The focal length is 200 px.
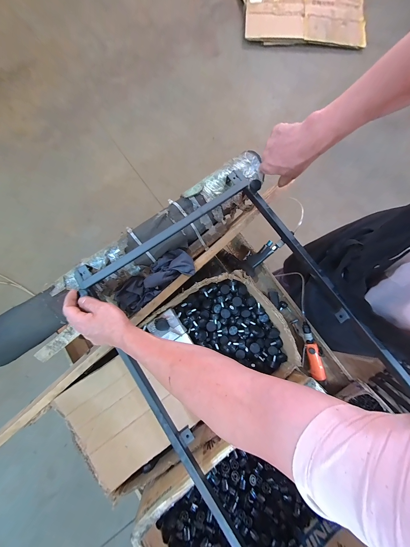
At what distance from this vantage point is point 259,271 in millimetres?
750

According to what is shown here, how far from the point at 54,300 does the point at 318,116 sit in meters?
0.66

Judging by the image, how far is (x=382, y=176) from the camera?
1.47 meters

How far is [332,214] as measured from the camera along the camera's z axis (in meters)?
1.49

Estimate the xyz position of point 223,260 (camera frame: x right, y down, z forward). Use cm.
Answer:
(6.8, -4.8, 75.4)

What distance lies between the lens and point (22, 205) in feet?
4.72

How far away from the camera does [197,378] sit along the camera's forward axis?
0.30m

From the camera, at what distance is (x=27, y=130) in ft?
5.26

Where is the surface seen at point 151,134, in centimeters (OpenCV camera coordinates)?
(-42.8, -111.6, 160.7)

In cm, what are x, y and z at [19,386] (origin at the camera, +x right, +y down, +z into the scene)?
(-122.5, 74.9, 131.8)

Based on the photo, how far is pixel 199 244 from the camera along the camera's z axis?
573 millimetres

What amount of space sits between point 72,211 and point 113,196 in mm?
408

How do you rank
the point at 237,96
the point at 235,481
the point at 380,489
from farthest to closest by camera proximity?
1. the point at 237,96
2. the point at 235,481
3. the point at 380,489

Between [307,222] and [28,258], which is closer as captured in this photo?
[28,258]

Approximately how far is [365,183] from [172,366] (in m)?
1.82

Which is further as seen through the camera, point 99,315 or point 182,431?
point 182,431

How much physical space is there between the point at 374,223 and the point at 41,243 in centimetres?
171.9

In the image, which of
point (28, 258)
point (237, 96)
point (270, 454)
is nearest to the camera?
point (270, 454)

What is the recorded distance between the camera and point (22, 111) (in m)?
1.60

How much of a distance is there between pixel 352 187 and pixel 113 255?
1728 millimetres

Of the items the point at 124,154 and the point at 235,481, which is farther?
the point at 124,154

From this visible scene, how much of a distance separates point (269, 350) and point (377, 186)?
61.40 inches

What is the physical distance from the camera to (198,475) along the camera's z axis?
0.40 meters
